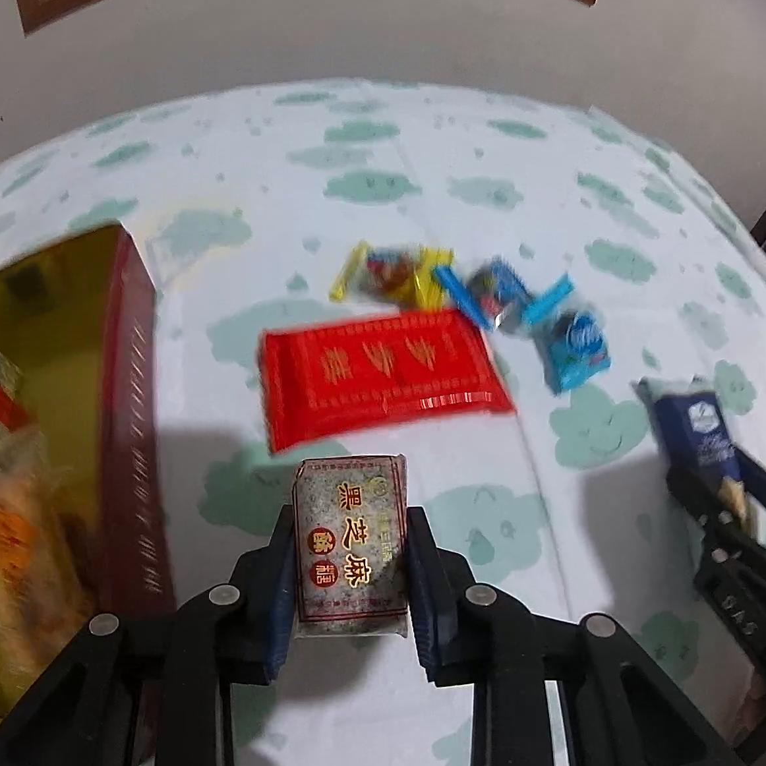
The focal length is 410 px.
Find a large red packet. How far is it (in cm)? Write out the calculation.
Position in the image: (362, 373)
Edge pixels: (263, 393), (488, 355)
Size in the image = √((488 − 263)² + (393 − 355)²) = 228 px
Actual size ≈ 10.4 cm
Distance = focal length × actual size / size in the image = 410 × 10.4 / 228 = 18.7 cm
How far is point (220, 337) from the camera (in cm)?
19.4
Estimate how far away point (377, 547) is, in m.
0.10
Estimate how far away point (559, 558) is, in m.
0.15
